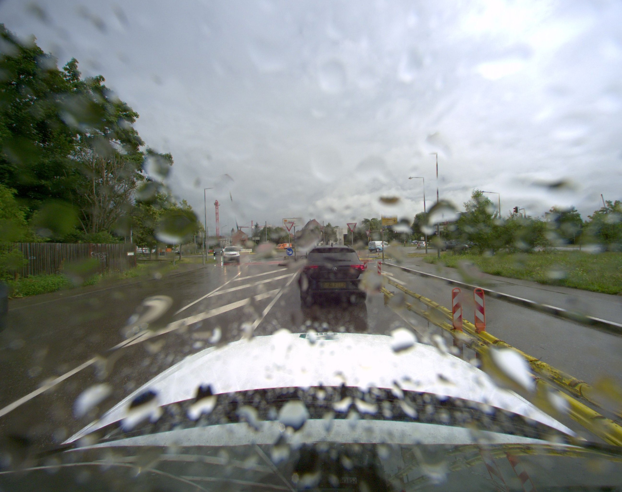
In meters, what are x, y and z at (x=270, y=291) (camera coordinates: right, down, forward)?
(-1.55, 1.57, 7.99)

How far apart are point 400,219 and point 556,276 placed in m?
15.1

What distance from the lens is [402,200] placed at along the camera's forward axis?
70.4 feet

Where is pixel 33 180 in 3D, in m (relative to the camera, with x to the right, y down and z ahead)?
(-14.89, -3.35, 12.30)

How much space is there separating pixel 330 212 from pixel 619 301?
14.9 m

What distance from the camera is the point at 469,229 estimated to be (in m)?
20.6

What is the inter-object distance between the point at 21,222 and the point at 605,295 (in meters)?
19.8

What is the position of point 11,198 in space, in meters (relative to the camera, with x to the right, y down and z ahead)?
(-12.68, -1.88, 9.71)

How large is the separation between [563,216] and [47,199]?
341 ft

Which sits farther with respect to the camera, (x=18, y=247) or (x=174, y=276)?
(x=174, y=276)

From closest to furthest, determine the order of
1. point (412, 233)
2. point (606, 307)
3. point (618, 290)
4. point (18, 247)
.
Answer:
point (606, 307) < point (618, 290) < point (18, 247) < point (412, 233)

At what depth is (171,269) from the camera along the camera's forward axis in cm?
1840

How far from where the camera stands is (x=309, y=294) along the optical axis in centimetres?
575

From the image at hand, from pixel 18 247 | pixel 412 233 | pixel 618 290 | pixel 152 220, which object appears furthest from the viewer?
pixel 152 220

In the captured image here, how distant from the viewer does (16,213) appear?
10109 millimetres

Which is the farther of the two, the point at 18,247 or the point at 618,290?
the point at 18,247

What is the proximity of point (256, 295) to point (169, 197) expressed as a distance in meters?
40.6

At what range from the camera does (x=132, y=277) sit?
46.0 ft

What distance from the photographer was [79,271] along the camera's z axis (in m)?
11.5

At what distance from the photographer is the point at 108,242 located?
13.6 meters

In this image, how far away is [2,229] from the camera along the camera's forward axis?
9299 mm

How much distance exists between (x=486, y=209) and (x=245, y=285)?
71.8 feet

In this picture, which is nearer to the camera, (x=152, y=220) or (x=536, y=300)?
(x=536, y=300)
